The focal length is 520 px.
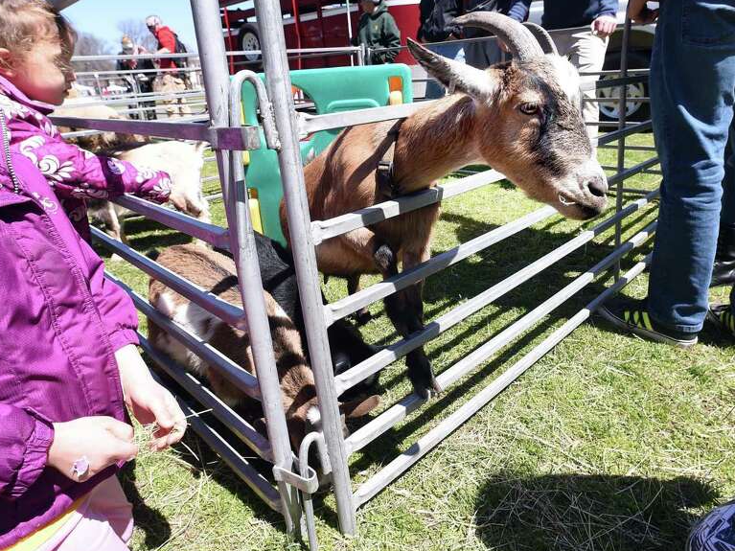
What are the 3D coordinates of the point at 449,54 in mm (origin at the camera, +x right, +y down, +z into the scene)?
(1028, -2739, 6160)

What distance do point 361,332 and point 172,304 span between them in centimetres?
124

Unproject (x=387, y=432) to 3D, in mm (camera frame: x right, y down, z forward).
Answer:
(109, 763, 2608)

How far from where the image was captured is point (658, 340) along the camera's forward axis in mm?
2956

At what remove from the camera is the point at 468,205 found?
603cm

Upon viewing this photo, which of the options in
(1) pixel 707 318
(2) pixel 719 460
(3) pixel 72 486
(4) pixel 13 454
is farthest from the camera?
(1) pixel 707 318

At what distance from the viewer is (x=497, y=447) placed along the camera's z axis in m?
2.41

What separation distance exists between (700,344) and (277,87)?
2.80m

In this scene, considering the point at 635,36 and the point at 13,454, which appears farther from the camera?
the point at 635,36

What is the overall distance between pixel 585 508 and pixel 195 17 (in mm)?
2163

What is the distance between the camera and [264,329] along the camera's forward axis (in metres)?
1.69

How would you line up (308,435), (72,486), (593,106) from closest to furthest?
(72,486)
(308,435)
(593,106)

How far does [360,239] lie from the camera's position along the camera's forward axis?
2.78 meters

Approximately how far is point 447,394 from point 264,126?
6.15ft

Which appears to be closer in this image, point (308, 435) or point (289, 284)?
point (308, 435)

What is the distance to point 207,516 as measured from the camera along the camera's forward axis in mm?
2299

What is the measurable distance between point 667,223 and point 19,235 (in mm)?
2753

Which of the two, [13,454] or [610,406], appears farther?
[610,406]

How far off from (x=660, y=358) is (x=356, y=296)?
6.60ft

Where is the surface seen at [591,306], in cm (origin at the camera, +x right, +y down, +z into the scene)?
(145, 19, 327)

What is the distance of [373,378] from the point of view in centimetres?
280

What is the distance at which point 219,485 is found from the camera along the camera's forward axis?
2459 millimetres

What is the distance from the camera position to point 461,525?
205 cm
